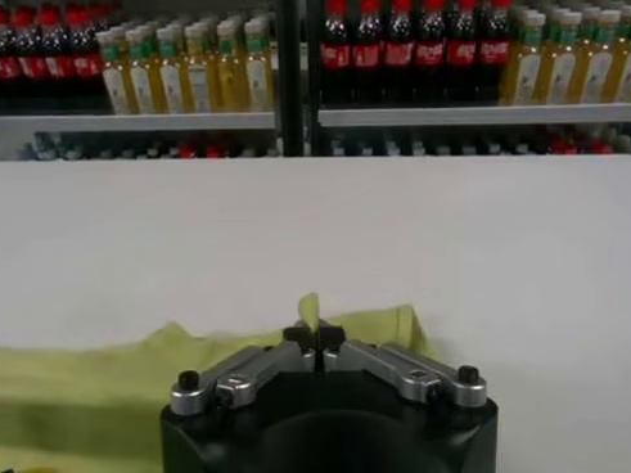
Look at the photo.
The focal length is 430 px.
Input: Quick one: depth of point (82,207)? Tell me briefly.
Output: Estimated at 46.6 centimeters.
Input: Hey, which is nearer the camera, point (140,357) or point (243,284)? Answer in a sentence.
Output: The closer one is point (140,357).
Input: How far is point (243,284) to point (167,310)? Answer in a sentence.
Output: My estimate is 6.2 centimeters.
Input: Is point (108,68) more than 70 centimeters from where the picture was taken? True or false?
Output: true
